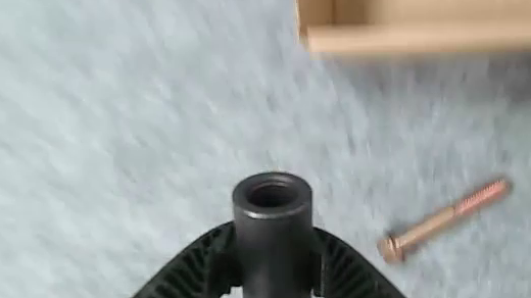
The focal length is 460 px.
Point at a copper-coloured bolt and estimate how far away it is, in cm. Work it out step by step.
Position in the image: (448, 218)
Opposite edges: (382, 254), (510, 188)
Size in the image = sqrt((510 - 382)**2 + (254 - 188)**2) = 144 px
Real size ~ 7.3 cm
Depth = focal length * real size / size in the image = 460 * 7.3 / 144 = 23.3 cm
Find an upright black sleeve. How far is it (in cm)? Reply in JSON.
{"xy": [273, 216], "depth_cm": 10.9}
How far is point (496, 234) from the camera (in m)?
0.24
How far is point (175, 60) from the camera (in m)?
0.27
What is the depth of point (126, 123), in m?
0.28
